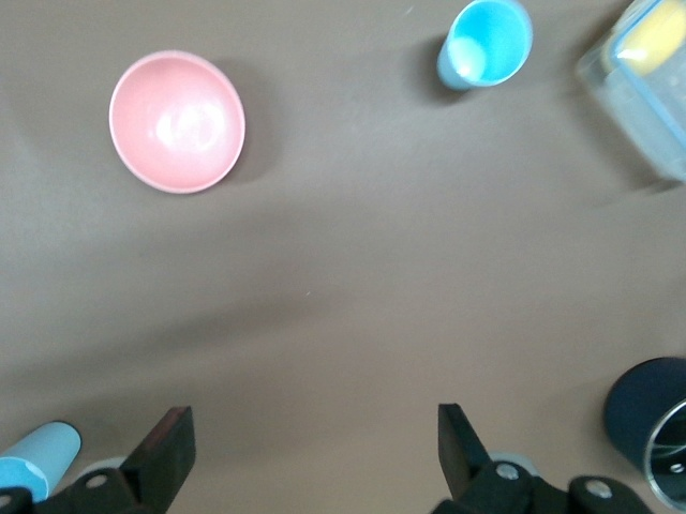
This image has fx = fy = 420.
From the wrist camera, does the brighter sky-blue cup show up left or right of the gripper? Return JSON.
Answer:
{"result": "right"}
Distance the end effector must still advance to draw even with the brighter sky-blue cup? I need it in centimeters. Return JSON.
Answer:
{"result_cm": 31}
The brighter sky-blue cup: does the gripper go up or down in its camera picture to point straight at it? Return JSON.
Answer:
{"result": "up"}
